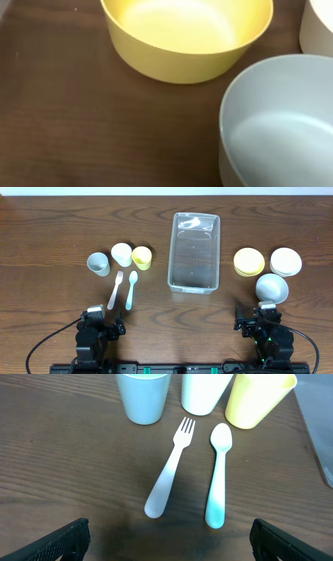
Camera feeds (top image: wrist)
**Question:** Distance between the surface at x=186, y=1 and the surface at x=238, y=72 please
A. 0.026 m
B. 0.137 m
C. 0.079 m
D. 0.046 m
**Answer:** C

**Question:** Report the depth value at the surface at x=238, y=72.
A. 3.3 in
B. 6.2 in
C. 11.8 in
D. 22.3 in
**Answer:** C

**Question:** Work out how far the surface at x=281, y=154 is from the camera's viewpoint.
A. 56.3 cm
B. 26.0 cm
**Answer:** B

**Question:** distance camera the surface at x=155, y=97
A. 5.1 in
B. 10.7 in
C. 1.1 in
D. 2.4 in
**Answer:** B

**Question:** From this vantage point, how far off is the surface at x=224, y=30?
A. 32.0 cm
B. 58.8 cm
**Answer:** A

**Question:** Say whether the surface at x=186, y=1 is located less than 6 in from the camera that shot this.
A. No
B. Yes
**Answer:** A

